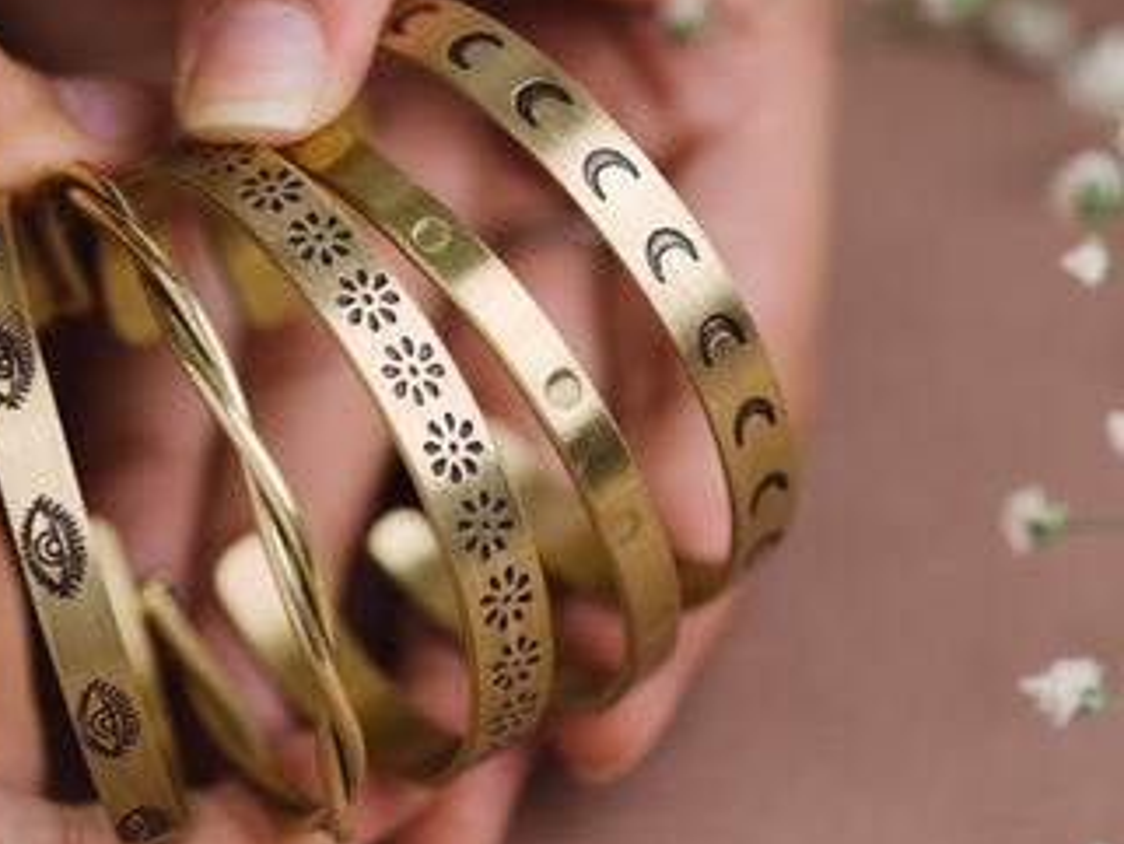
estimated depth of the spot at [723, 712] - 325 millimetres
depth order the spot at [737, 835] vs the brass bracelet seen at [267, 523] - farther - The spot at [737, 835]
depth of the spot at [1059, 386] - 358 millimetres
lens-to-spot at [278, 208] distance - 272 millimetres
